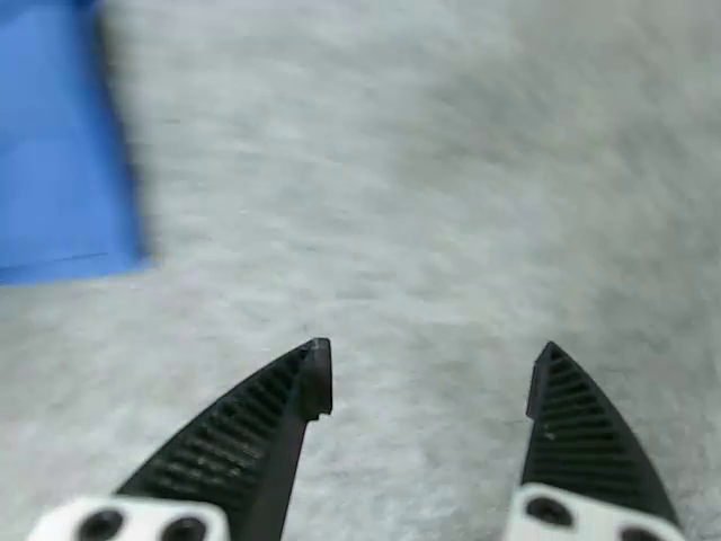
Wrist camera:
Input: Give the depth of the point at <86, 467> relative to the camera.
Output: approx. 21.7 centimeters
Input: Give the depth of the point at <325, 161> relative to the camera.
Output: approx. 17.6 centimeters
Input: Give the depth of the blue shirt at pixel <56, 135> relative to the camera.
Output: approx. 17.1 centimeters
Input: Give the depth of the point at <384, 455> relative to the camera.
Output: approx. 21.1 centimeters
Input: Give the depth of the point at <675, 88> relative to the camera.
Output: approx. 16.6 centimeters
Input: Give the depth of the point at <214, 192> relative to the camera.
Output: approx. 18.0 centimeters
